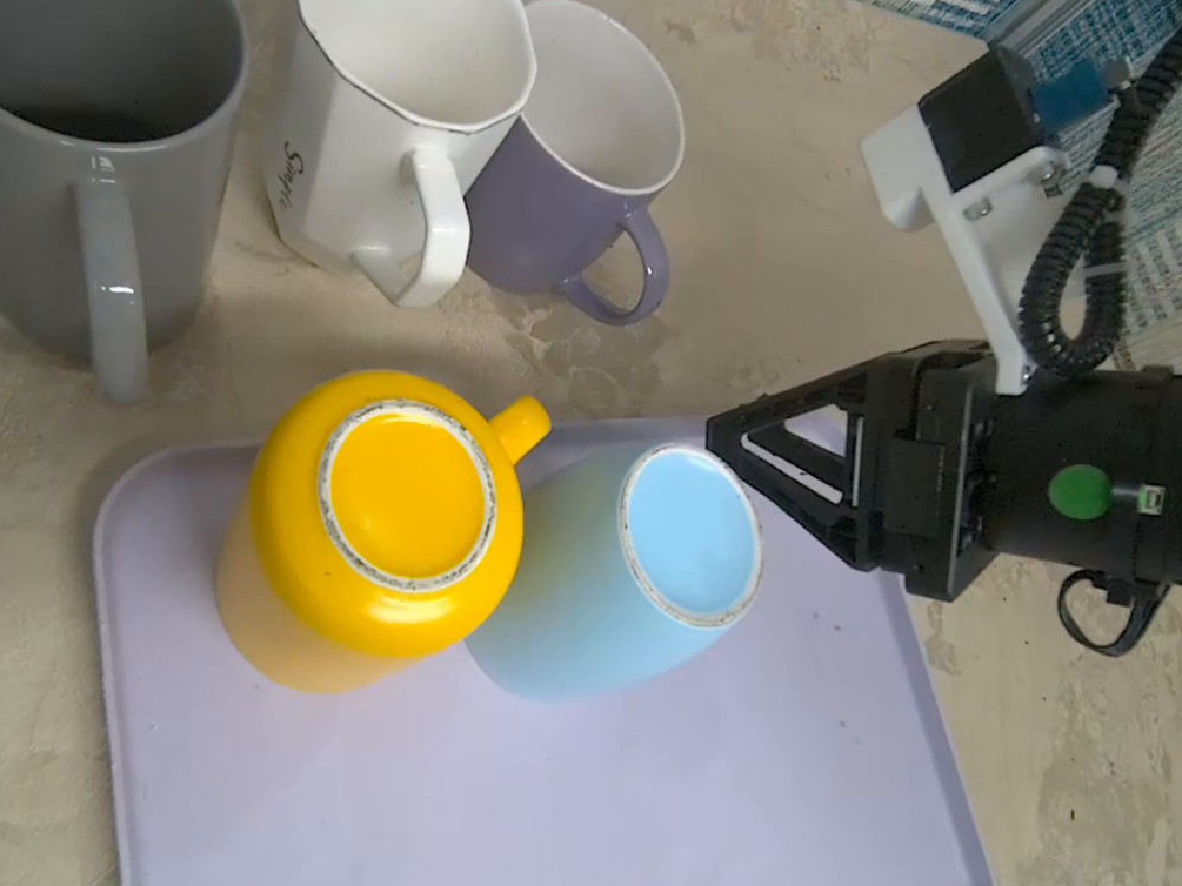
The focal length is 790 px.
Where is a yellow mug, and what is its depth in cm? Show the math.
Pixel: (367, 569)
Edges: (241, 503), (516, 568)
Apparent size = sqrt((516 - 241)^2 + (568 - 503)^2) = 283 px
Physical size ≈ 7.6 cm
Distance = focal length * physical size / apparent size = 790 * 7.6 / 283 = 21.2 cm
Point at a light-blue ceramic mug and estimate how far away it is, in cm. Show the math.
Pixel: (641, 555)
Edges: (553, 474), (662, 672)
Apparent size = sqrt((662 - 553)^2 + (672 - 474)^2) = 226 px
Physical size ≈ 7.1 cm
Distance = focal length * physical size / apparent size = 790 * 7.1 / 226 = 24.8 cm
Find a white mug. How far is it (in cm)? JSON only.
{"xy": [414, 49], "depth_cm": 29.9}
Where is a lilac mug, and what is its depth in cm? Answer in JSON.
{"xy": [571, 182], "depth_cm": 30.7}
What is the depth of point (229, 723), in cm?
27.2
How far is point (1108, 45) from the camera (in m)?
0.67
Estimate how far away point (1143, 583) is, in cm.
22.9
